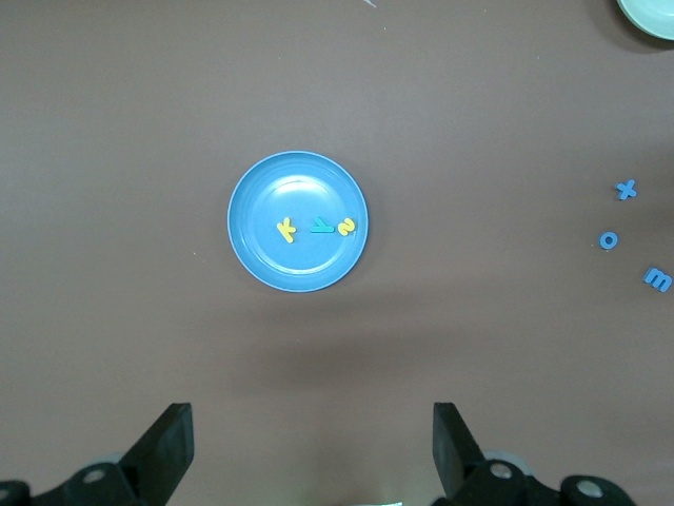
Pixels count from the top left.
Input: Tell me the distance from the camera to the point at 33,59. Report lengths in cm. A rough figure will do. Write numbers in words.
Output: Fifty-seven centimetres
Input: Note to self: check how much farther the point at 398,83 is from the camera than the point at 86,478. Report lengths in cm. A rough figure will do. Write numbers in words.
Output: Forty-six centimetres
Input: How far away does the point at 297,318 sit from the point where this was shot? Report lengths in cm. A rough figure will do. Write numbers in words.
Output: Sixty-two centimetres
Input: Checking: how far is the point at 572,417 from my camera right now? Report lengths in cm. A rough figure will do. Write numbers in words.
Output: Sixty-three centimetres
Input: Measure how far the point at 63,296 and the point at 297,318 are from each other. Report lengths in cm. A rough figure will do. Write numbers in words.
Output: Thirty-six centimetres
Input: What distance separates the point at 63,296 from the camera? Report lengths in cm. A rough figure will do. Write numbers in words.
Output: Sixty-two centimetres
